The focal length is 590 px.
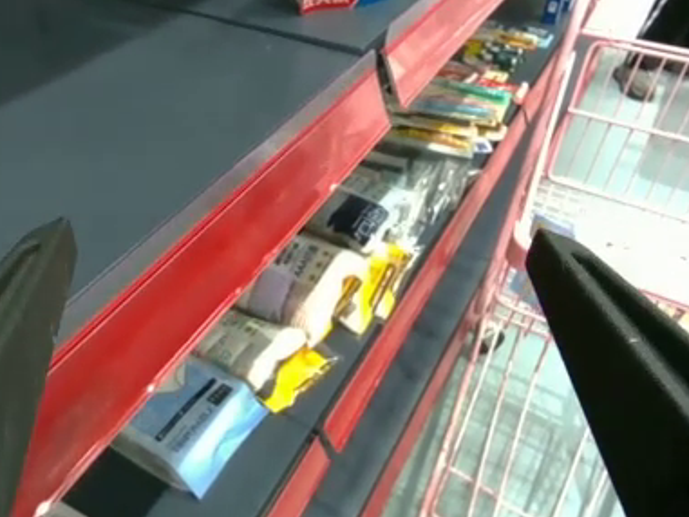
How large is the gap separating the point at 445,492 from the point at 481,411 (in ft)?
0.77

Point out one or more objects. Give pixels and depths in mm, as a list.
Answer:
- bare grey shelf board [46, 174]: 263 mm
- red price rail [281, 192]: 292 mm

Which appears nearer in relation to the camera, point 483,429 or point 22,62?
point 22,62

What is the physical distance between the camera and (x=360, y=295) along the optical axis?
0.78 m

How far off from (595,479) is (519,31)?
1.02 meters

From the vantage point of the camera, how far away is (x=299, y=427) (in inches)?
26.31

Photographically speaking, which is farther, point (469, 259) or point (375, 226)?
point (469, 259)

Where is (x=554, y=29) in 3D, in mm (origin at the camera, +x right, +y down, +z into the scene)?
(494, -555, 1566)

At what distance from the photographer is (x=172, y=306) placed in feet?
0.75

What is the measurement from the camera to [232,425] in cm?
62.1

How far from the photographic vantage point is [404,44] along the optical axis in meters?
0.41

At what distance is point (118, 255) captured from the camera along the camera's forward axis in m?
0.22

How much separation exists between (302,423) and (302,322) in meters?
0.12

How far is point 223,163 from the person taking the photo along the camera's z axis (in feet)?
0.90

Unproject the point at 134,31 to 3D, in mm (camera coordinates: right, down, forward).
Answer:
(-144, -154, 395)

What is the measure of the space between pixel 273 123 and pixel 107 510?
0.46 meters

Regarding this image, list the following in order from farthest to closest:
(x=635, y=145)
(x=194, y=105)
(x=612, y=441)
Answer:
(x=635, y=145) → (x=194, y=105) → (x=612, y=441)

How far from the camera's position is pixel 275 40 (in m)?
0.39
